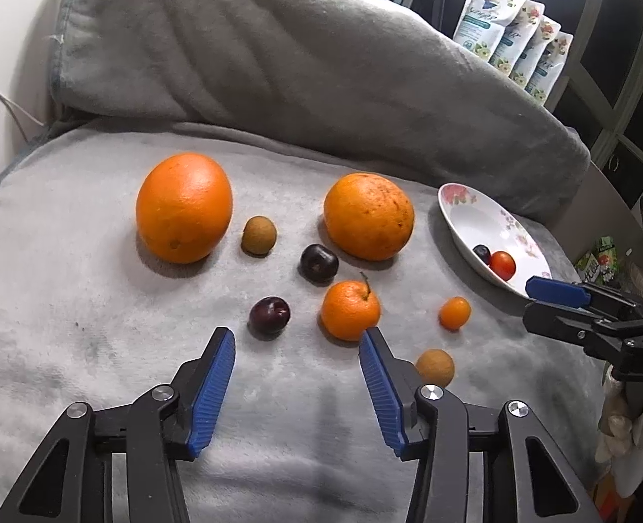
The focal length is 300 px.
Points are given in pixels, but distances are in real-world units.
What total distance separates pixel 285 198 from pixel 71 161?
21.3 cm

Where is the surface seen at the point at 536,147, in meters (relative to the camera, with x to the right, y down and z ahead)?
(0.342, -0.174, 0.365)

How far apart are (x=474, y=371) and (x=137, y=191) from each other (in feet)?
0.977

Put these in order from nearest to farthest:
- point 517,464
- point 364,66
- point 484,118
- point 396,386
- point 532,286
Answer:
point 517,464, point 396,386, point 532,286, point 364,66, point 484,118

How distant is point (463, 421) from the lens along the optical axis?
0.066m

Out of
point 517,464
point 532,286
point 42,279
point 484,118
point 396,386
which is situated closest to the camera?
point 517,464

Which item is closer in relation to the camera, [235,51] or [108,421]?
[108,421]

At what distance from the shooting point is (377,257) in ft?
0.748

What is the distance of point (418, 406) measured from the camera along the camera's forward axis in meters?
0.077

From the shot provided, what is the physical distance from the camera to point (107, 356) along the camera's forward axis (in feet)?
0.406

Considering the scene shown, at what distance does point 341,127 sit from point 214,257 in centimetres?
20.5

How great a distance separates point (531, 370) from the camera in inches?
8.46

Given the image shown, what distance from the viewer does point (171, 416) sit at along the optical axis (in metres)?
0.069

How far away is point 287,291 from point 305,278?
0.018 meters

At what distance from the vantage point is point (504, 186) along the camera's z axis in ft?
1.361

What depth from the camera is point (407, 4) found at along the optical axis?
12.03 inches

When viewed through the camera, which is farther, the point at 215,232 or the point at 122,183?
the point at 122,183

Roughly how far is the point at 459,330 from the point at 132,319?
233 mm

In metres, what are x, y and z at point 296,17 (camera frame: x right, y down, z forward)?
(-0.018, -0.224, 0.213)

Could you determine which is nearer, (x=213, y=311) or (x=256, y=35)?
(x=213, y=311)

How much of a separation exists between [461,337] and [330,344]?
0.114 m

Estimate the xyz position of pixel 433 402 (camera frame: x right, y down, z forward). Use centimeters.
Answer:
(3.2, 3.9, 7.4)

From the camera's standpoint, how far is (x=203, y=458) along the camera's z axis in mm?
110
